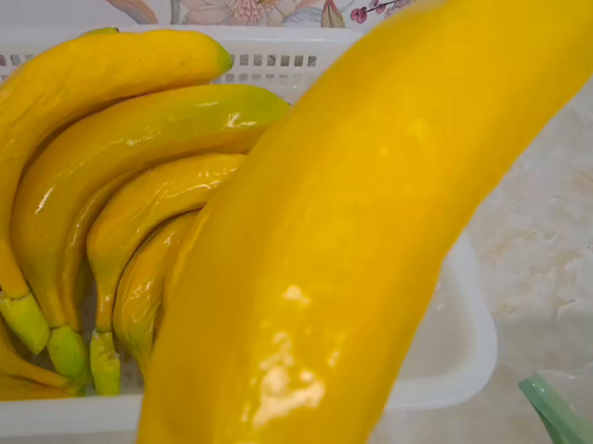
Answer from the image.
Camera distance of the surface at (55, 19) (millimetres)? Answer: 409
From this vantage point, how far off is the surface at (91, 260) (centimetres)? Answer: 26.7
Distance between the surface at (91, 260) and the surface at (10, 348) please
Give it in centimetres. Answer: 6.3
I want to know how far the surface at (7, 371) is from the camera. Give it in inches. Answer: 9.1
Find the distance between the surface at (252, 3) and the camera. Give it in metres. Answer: 0.462
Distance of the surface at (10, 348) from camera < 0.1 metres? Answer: no
